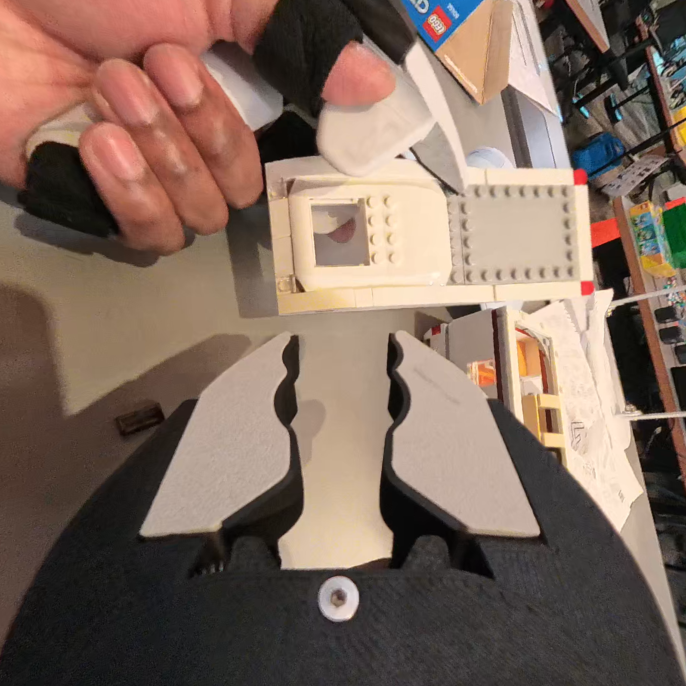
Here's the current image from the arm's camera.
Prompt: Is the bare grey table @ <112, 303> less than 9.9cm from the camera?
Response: nope

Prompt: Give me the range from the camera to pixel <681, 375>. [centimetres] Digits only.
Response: 124.4

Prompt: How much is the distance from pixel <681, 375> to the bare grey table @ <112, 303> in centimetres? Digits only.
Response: 172.9

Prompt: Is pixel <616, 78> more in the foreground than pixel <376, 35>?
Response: nope

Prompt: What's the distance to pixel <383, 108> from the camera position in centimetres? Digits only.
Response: 13.2

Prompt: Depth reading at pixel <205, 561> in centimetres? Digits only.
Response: 6.0

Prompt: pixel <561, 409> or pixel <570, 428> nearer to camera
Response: pixel <561, 409>

